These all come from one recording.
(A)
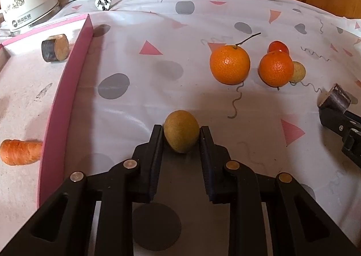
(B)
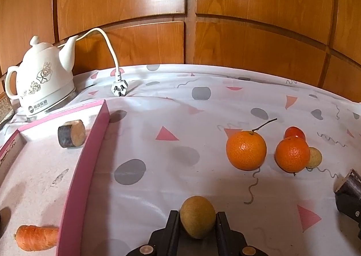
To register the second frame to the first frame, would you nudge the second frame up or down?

Up.

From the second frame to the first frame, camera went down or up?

Down.

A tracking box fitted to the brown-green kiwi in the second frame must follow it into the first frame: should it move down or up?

Up.

